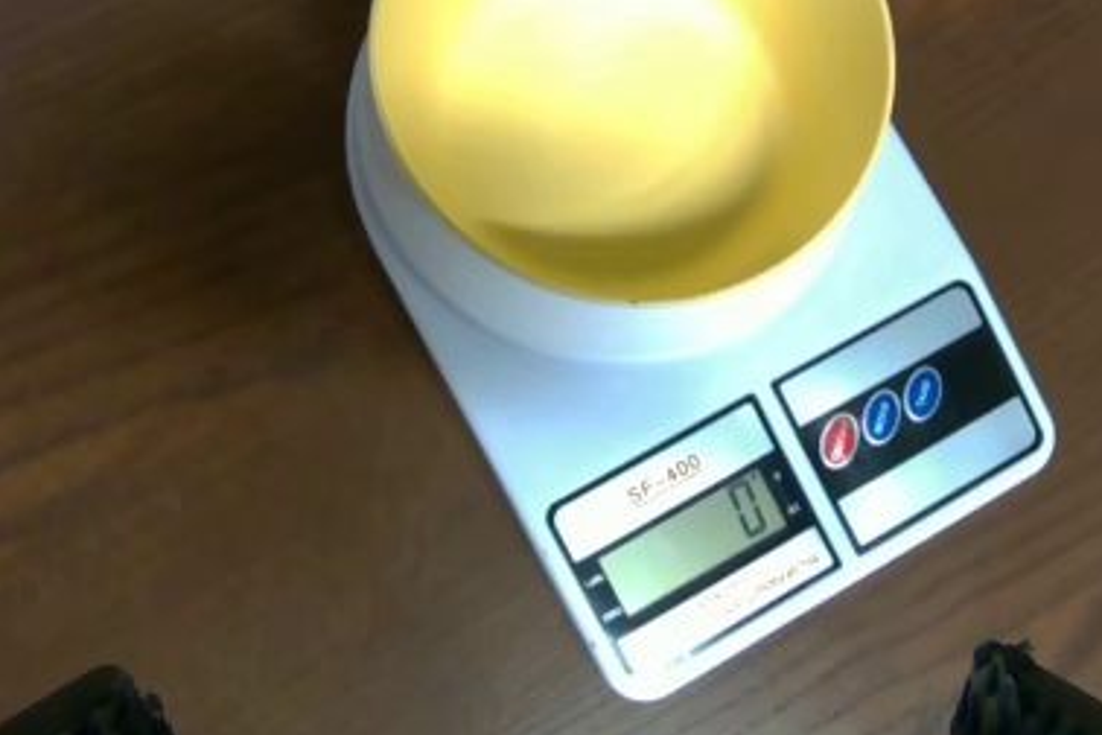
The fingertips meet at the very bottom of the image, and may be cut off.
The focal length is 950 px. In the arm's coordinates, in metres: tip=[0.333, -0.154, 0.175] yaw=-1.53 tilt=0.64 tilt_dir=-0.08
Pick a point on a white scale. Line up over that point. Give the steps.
White scale: pixel (800, 453)
Spot straight below the gripper: (502, 614)
Gap right in the picture ≈ 0.083 m
Gap up in the picture ≈ 0.046 m
Picture right, in the arm's axes = (cos(yaw), sin(yaw)) = (cos(-1.53), sin(-1.53)) = (0.041, -0.999)
Picture up, in the arm's axes = (-sin(yaw), cos(yaw)) = (0.999, 0.041)
Move = gap right × picture right + gap up × picture up = 0.083 × (0.041, -0.999) + 0.046 × (0.999, 0.041) = (0.049, -0.081) m
New position = tip + move = (0.333, -0.154) + (0.049, -0.081) = (0.382, -0.235) m
Length of the move = √(0.049² + (-0.081)²) = 0.095 m
Lined up already (within 0.02 m)? 0.095 ≥ 0.02, so no
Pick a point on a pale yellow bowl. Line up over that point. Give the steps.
Pale yellow bowl: pixel (628, 59)
Spot straight below the gripper: (502, 614)
Gap right in the picture ≈ 0.030 m
Gap up in the picture ≈ 0.148 m
Picture right, in the arm's axes = (cos(yaw), sin(yaw)) = (cos(-1.53), sin(-1.53)) = (0.041, -0.999)
Picture up, in the arm's axes = (-sin(yaw), cos(yaw)) = (0.999, 0.041)
Move = gap right × picture right + gap up × picture up = 0.030 × (0.041, -0.999) + 0.148 × (0.999, 0.041) = (0.149, -0.024) m
New position = tip + move = (0.333, -0.154) + (0.149, -0.024) = (0.482, -0.178) m
Length of the move = √(0.149² + (-0.024)²) = 0.151 m
Lined up already (within 0.02 m)? 0.151 ≥ 0.02, so no
